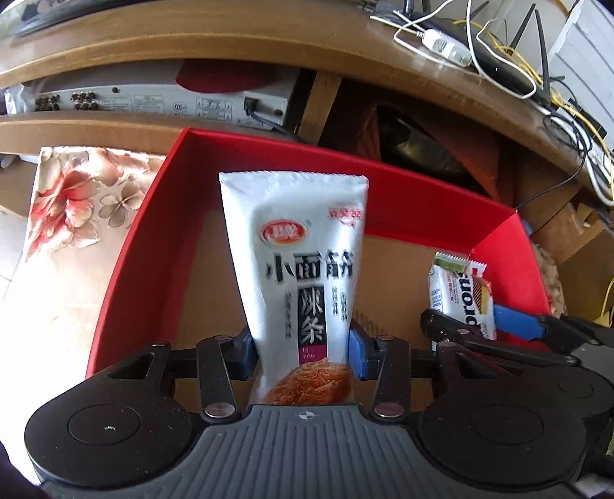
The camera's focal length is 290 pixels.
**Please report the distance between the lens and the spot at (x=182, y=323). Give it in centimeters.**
16.8 centimeters

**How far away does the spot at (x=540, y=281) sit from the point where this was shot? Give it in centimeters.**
17.1 centimeters

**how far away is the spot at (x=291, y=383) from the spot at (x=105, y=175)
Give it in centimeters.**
23.8 centimeters

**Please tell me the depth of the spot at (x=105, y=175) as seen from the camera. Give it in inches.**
8.2 inches

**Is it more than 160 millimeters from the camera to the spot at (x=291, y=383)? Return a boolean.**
False

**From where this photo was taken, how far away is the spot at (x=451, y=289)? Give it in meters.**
0.175 meters

